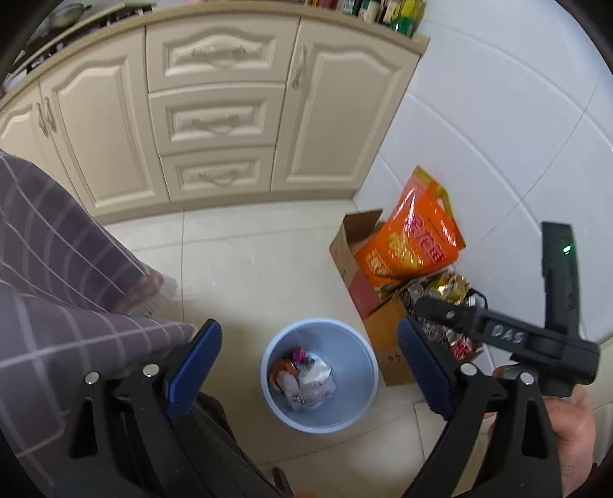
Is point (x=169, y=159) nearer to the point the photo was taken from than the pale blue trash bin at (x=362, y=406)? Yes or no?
No
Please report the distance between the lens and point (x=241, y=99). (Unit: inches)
21.8 in
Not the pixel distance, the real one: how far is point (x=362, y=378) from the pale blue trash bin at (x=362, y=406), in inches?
3.4 in
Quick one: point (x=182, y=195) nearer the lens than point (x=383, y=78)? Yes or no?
No
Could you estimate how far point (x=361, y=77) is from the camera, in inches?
22.2 in
